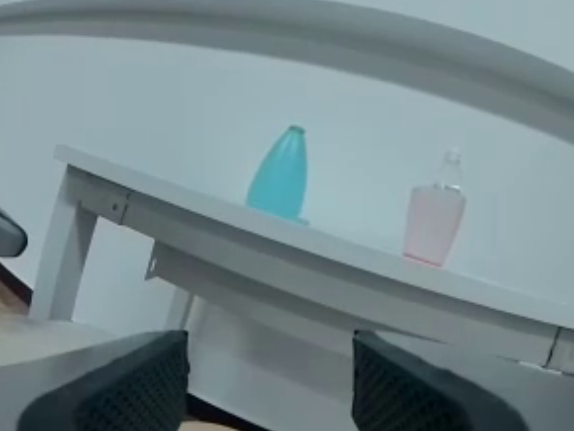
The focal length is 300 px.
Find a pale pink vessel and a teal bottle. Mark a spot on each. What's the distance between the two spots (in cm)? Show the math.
Pale pink vessel: at (438, 218), depth ≈ 36.3 cm
Teal bottle: at (282, 172), depth ≈ 41.7 cm
Offset in the image plane ≈ 21.4 cm
Depth offset = 41.7 − 36.3 = 5.4 cm
Total distance = √(offset in the image plane² + depth offset²) = √(21.4² + 5.4²) = 22.1 cm
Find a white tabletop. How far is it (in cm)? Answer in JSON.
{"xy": [175, 198], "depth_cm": 32.2}
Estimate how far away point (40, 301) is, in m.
0.371
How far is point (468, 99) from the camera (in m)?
0.882
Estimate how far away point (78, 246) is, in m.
0.398
